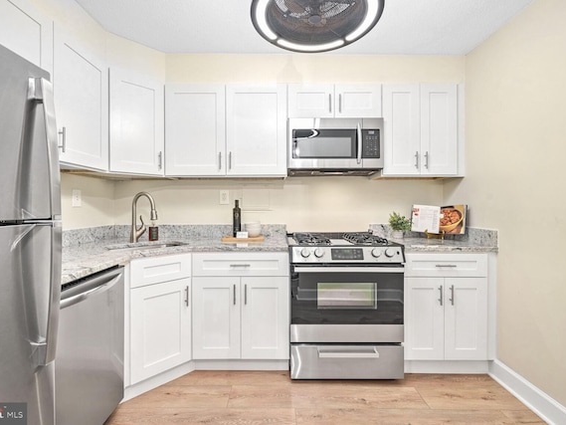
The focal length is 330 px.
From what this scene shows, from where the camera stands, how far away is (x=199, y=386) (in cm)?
218

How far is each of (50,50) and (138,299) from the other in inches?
56.6

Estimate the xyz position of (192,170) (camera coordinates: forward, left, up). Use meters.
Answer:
(2.60, 0.72, 0.33)

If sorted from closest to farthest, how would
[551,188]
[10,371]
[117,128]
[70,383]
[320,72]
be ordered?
[10,371] < [70,383] < [551,188] < [117,128] < [320,72]

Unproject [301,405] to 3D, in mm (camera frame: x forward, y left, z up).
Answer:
(1986, -113, -1162)

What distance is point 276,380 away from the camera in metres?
2.26

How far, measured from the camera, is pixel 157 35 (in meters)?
2.41

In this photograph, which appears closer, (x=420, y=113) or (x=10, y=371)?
(x=10, y=371)

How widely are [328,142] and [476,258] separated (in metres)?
1.35

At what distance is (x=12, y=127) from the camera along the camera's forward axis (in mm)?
903

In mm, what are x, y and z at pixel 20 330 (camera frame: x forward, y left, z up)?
(952, 772, -348)

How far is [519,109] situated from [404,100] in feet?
2.62

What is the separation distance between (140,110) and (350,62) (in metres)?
1.72

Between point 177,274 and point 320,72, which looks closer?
point 177,274

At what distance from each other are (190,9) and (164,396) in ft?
8.11

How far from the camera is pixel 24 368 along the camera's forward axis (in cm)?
99

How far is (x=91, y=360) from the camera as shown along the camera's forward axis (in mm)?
1544

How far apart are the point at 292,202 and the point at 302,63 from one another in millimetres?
1166

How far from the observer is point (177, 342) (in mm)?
2226

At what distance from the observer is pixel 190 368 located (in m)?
2.36

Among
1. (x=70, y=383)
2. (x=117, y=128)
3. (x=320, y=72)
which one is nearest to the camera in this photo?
(x=70, y=383)

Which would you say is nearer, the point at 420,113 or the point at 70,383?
the point at 70,383

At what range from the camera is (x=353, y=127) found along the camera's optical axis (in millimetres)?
2580
